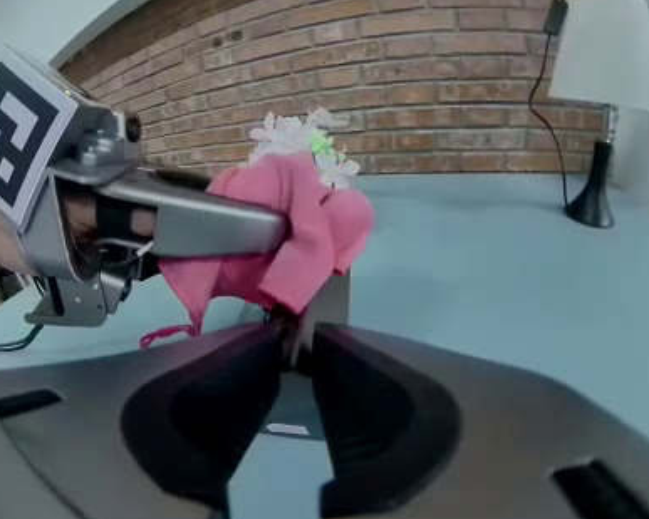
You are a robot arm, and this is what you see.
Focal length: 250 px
depth of the spot at [267, 42]: 48.3 centimeters
depth of the spot at [94, 293]: 12.1 centimeters
depth of the spot at [83, 129]: 8.2 centimeters
